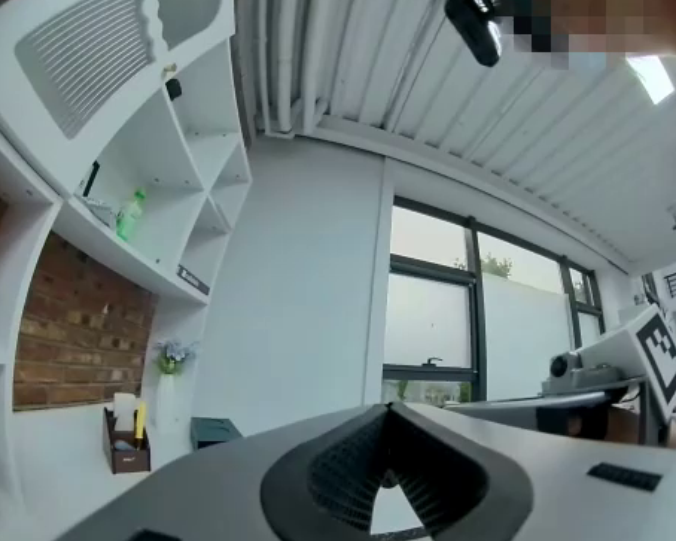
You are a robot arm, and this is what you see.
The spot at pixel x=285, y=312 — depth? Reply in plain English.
The estimated depth of the spot at pixel x=285, y=312 from the camera is 1.21 metres.

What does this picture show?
A wide, tilted view of a room with white shelves on the left, dark-framed windows on the right, a white ribbed ceiling, and a dark gripper at the bottom.

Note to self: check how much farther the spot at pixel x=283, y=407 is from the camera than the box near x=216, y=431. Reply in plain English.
The front-to-back separation from the box near x=216, y=431 back to the spot at pixel x=283, y=407 is 0.41 metres.

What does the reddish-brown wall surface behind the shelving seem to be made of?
Brick

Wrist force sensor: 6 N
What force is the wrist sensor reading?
The wrist force sensor reads 6 N.

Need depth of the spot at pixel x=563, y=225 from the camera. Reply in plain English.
The distance between the lens and the spot at pixel x=563, y=225 is 1.80 metres.

